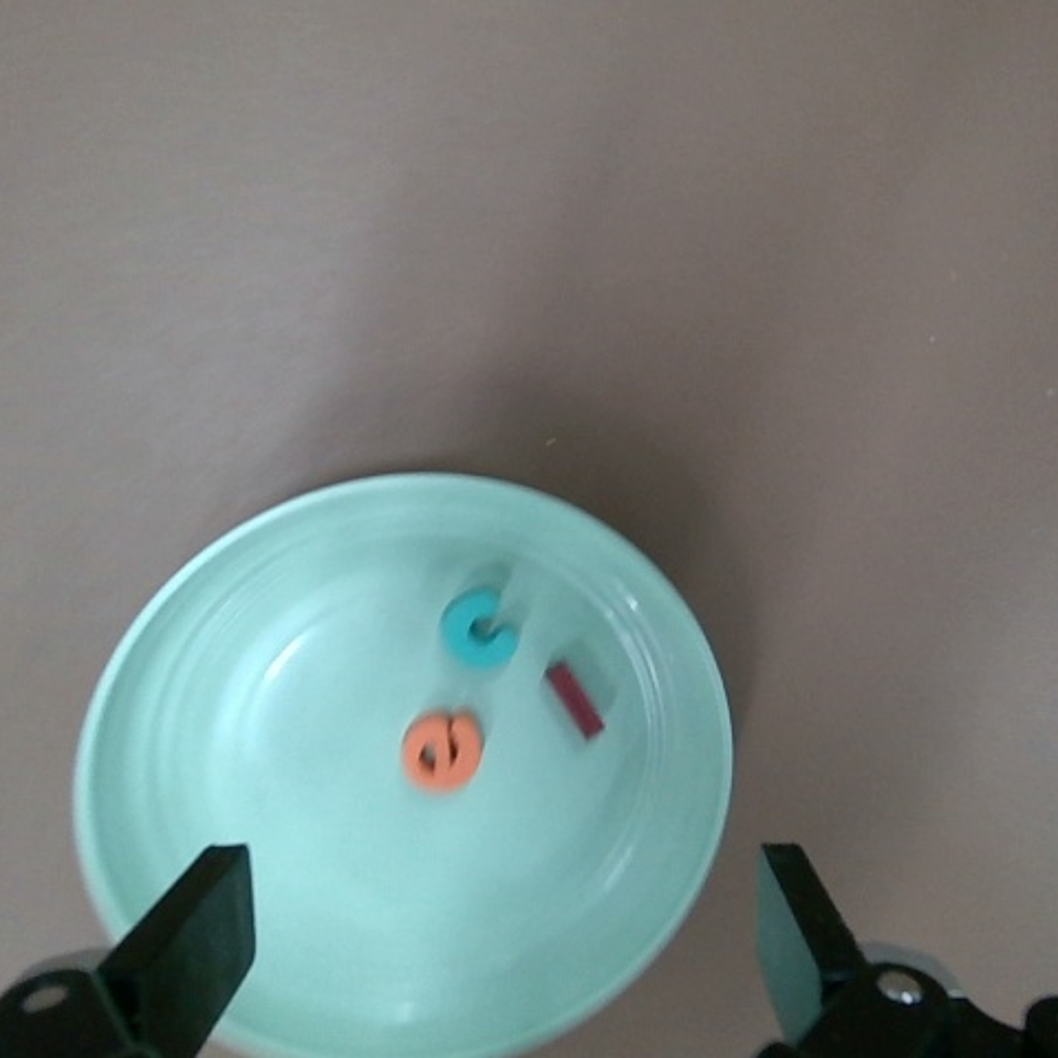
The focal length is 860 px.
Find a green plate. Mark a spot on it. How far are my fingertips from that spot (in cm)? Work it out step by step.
Where the fingertips would meet: pixel (508, 861), depth ≈ 16.4 cm
Green plate: pixel (179, 640), depth ≈ 25.4 cm
Forward = object depth − fingertip depth = 25.4 − 16.4 = 9.0 cm
Right of the fingertips ≈ -10.4 cm
Down from the fingertips ≈ -3.2 cm
Straight-line distance = √(forward² + right² + down²) = √(9.0² + (-10.4)² + (-3.2)²) = 14.1 cm
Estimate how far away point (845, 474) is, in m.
0.30
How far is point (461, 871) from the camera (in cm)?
29.1
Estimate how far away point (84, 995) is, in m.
0.10
